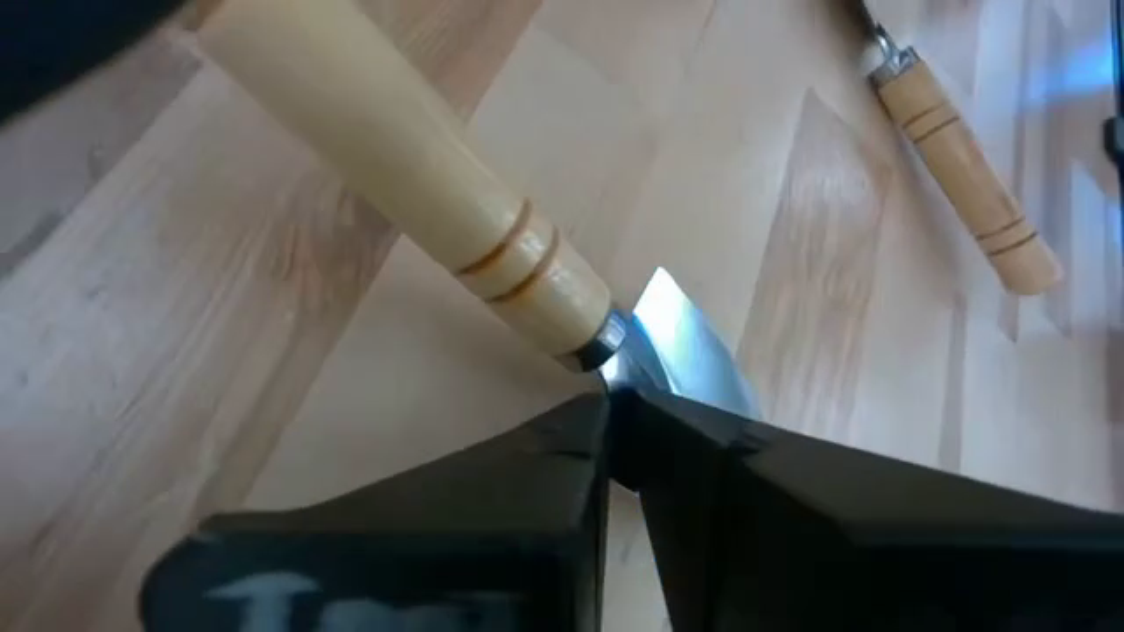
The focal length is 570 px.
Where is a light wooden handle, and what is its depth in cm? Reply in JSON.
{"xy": [302, 50], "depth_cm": 6.0}
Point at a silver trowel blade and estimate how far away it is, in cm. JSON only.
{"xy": [673, 350], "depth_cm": 11.7}
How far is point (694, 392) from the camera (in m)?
0.118
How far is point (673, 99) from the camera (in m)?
0.154
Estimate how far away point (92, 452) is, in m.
0.082
